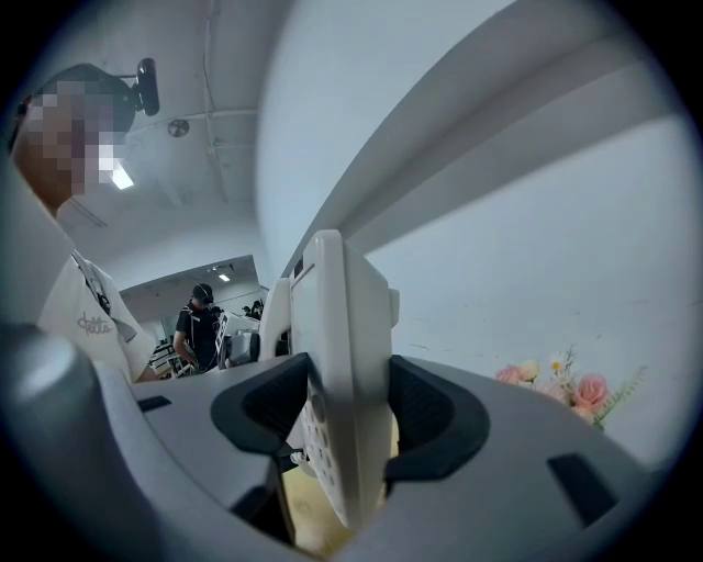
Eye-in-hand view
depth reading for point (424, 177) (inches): 14.0
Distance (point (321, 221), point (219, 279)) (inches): 229.7
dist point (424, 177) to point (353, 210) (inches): 11.4
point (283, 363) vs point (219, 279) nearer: point (283, 363)
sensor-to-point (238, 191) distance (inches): 93.5
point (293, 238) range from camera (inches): 32.5
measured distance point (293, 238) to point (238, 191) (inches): 102.9
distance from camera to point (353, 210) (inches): 23.1
